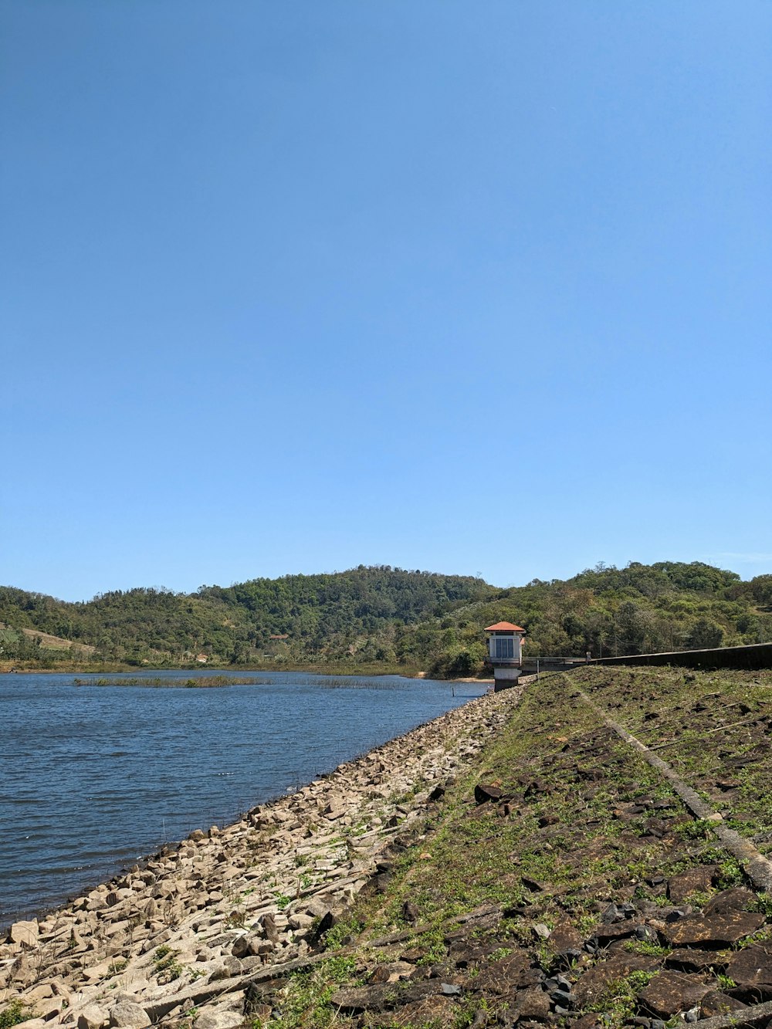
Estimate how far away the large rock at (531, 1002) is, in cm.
485.2
